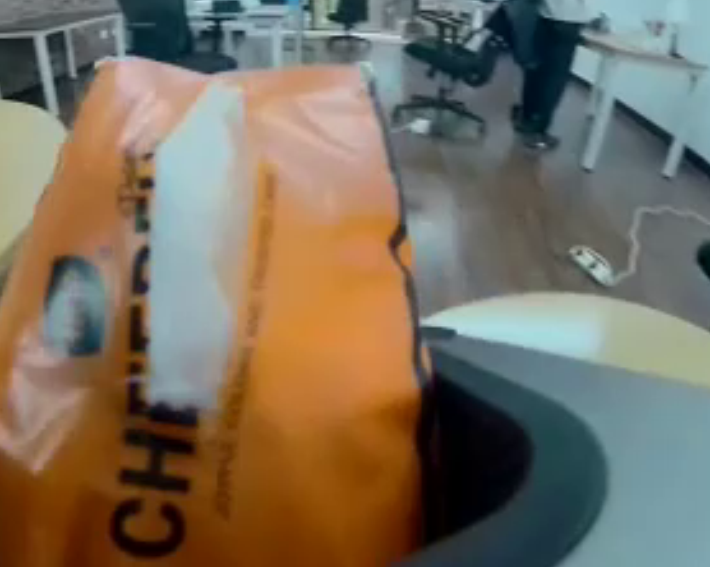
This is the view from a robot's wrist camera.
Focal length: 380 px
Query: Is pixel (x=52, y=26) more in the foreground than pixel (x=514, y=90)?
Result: Yes.
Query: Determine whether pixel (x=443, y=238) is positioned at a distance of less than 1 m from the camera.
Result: No.
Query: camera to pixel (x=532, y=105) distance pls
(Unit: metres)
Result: 2.43 m.
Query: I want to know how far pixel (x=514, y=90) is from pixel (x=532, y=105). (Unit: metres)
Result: 1.17 m.
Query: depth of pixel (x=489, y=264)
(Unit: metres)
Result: 1.63 m.
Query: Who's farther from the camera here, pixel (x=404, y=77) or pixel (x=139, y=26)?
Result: Pixel (x=404, y=77).
